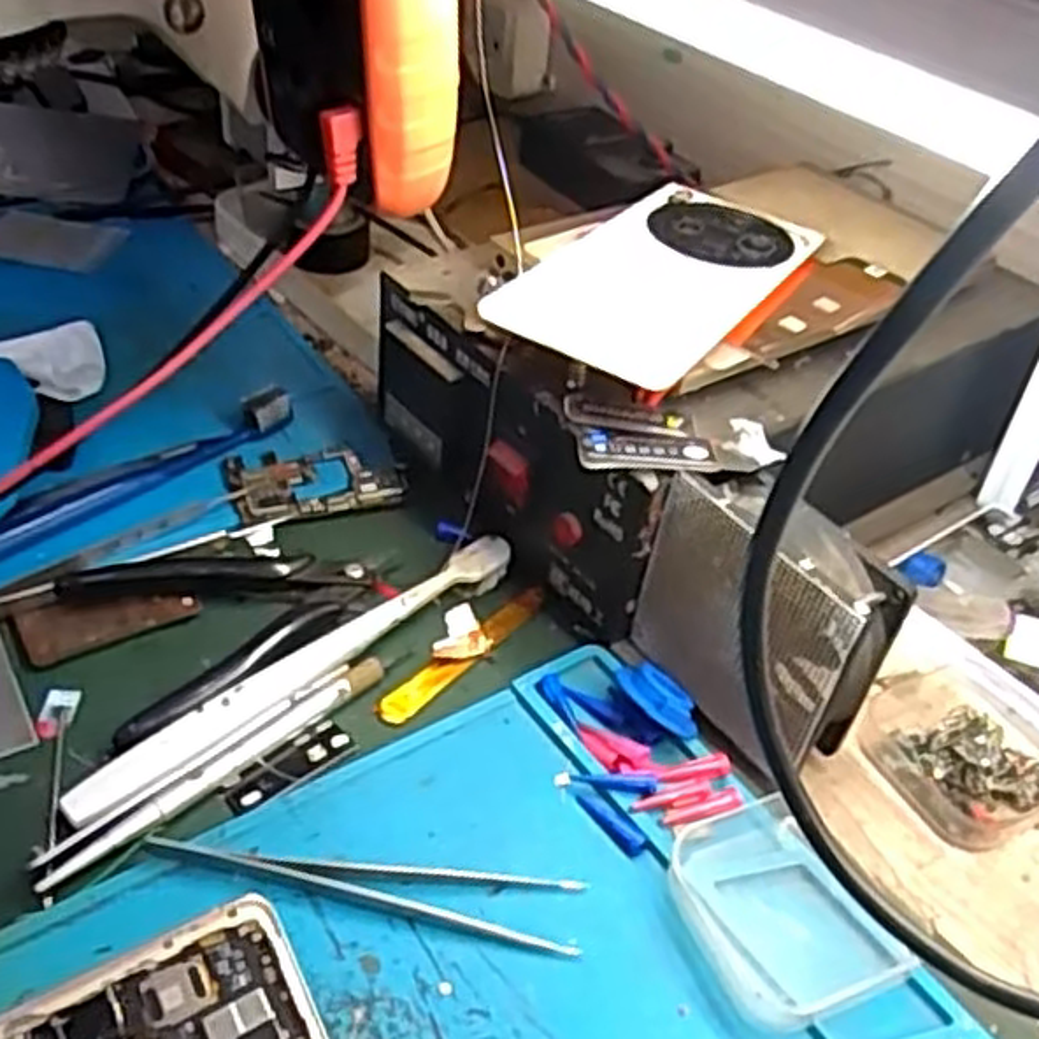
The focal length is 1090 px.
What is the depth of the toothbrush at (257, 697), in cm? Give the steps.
Edges: (62, 817), (508, 549)
True size parallel to the image plane ≈ 18.5 cm
Apparent size = √((508 − 62)² + (817 − 549)²) = 520 px
Depth = focal length × true size ÷ apparent size = 1090 × 18.5 ÷ 520 = 38.8 cm
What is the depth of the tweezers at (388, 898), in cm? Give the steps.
Edges: (149, 840), (580, 951)
True size parallel to the image plane ≈ 13.1 cm
Apparent size = √((580 − 149)² + (951 − 840)²) = 445 px
Depth = focal length × true size ÷ apparent size = 1090 × 13.1 ÷ 445 = 32.1 cm
